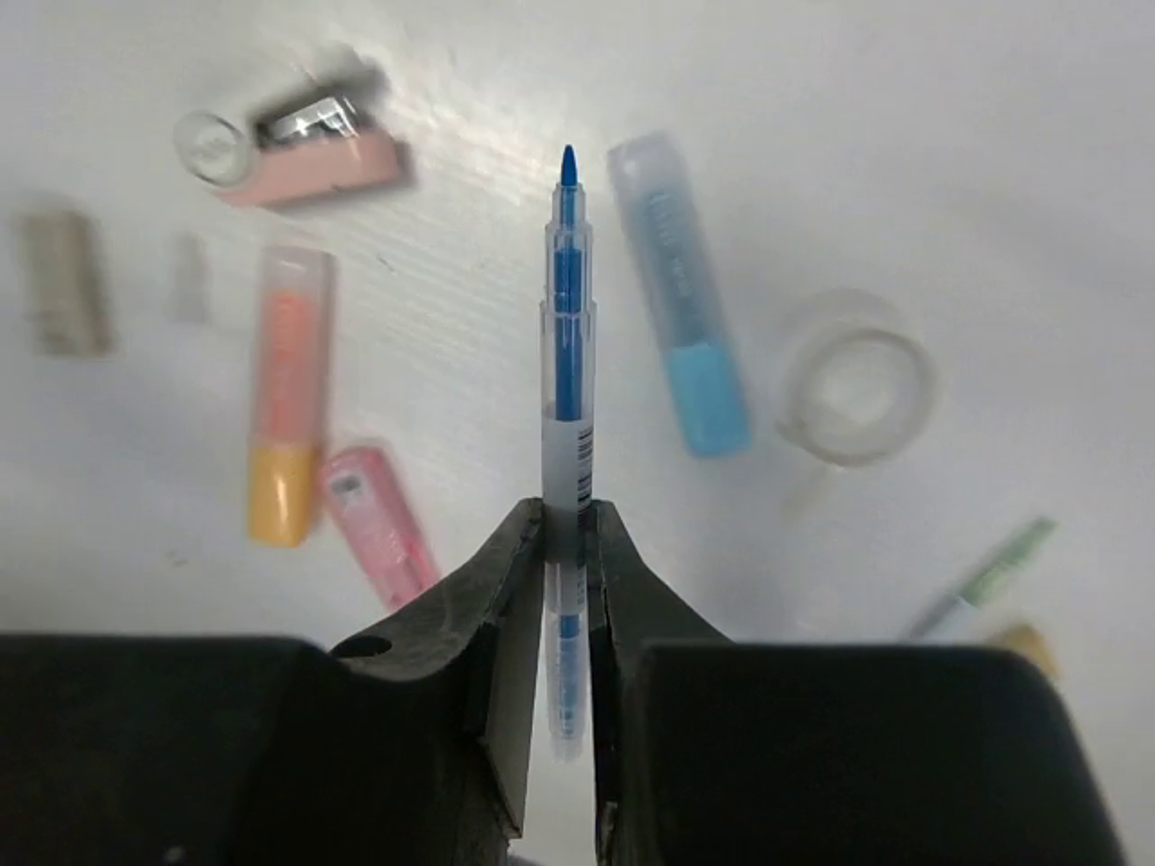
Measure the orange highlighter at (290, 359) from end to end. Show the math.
Real size ≈ 11.7 cm
Edges: (276, 546), (300, 247)
Size in pixels = √((300 - 276)² + (546 - 247)²) = 300 px
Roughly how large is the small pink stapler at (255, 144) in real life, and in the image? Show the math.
Real size ≈ 6.0 cm
Edges: (184, 164), (361, 115)
Size in pixels = √((361 - 184)² + (164 - 115)²) = 184 px
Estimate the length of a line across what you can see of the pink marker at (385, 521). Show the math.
Real size ≈ 2.7 cm
Edges: (349, 541), (409, 508)
Size in pixels = √((409 - 349)² + (541 - 508)²) = 68 px
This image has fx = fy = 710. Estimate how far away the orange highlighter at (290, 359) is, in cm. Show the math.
Distance = focal length × real size / size in pixels = 710 × 11.7 / 300 = 27.7 cm
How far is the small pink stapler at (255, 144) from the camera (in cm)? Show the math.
Distance = focal length × real size / size in pixels = 710 × 6.0 / 184 = 23.2 cm
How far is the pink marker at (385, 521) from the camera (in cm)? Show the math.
Distance = focal length × real size / size in pixels = 710 × 2.7 / 68 = 28.2 cm
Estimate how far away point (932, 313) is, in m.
0.26
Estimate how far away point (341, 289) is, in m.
0.27
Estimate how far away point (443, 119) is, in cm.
24.8
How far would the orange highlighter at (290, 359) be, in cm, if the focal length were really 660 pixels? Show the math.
Distance = focal length × real size / size in pixels = 660 × 11.7 / 300 = 25.7 cm
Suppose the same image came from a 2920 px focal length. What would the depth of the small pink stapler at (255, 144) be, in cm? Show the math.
Distance = focal length × real size / size in pixels = 2920 × 6.0 / 184 = 95.2 cm
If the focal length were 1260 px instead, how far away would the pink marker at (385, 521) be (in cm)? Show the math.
Distance = focal length × real size / size in pixels = 1260 × 2.7 / 68 = 50.0 cm
